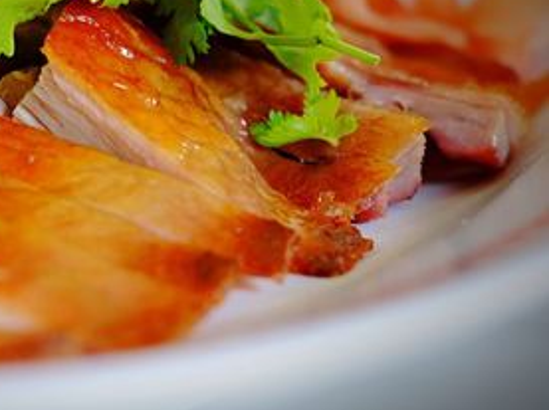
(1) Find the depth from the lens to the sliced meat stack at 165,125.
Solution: 11.1 inches
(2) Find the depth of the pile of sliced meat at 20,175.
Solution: 10.4 inches
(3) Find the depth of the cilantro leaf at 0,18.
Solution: 11.6 inches
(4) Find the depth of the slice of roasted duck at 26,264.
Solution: 9.5 inches
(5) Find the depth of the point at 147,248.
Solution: 9.9 inches
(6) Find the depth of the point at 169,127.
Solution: 11.1 inches
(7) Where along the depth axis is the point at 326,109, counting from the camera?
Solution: 11.8 inches
